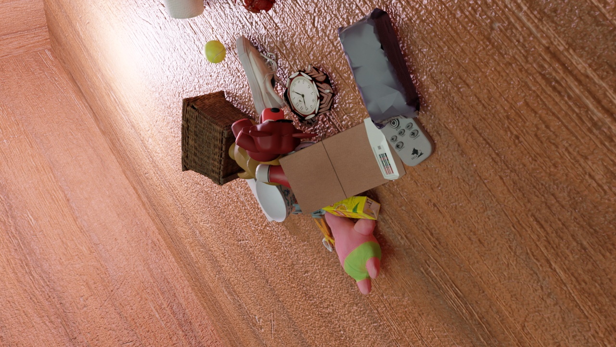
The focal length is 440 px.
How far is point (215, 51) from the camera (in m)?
1.242
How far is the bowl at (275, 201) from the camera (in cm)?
130.0
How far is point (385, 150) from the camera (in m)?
0.917
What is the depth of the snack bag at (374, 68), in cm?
80.9
